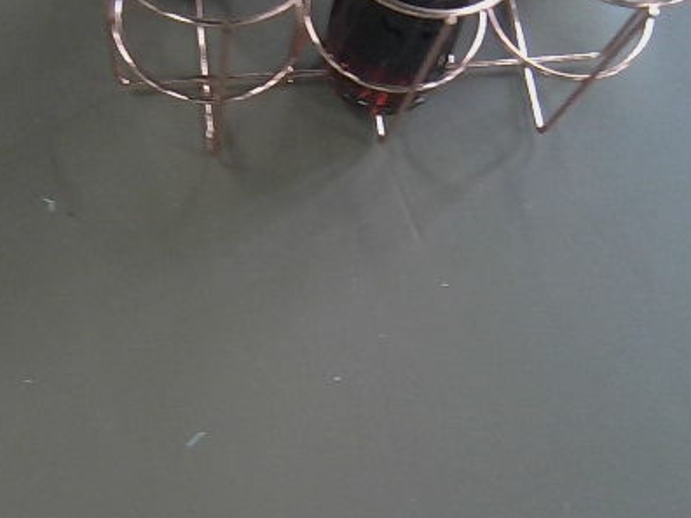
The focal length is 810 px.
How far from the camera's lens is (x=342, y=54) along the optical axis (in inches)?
16.35

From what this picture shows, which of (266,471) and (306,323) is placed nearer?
(266,471)

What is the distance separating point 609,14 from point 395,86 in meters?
0.15

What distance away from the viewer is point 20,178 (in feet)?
1.33

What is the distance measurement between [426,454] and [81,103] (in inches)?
9.89

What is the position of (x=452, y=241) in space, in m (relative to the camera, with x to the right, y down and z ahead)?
(0.055, -0.009, 0.426)

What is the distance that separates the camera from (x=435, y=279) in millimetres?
418

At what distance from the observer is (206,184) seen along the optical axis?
417 millimetres

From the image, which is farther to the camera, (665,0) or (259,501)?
(665,0)

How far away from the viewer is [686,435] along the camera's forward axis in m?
0.41

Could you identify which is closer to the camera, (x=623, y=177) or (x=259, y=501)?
(x=259, y=501)

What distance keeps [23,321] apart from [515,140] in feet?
0.89

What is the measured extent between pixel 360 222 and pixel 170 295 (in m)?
0.10

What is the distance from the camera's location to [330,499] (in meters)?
0.38

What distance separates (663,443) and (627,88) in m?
0.20

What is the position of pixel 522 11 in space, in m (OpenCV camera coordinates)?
(0.100, -0.140, 0.477)

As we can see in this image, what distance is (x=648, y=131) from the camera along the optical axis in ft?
1.52

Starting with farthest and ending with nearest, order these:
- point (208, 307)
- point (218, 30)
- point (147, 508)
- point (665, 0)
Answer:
1. point (665, 0)
2. point (218, 30)
3. point (208, 307)
4. point (147, 508)

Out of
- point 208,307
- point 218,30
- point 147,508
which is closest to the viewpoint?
point 147,508

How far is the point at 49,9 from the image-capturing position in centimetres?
43.6

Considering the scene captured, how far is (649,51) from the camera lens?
0.48m

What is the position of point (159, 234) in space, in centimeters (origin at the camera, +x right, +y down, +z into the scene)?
(-9.3, -1.2, 40.5)

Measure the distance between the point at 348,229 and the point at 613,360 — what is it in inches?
5.89
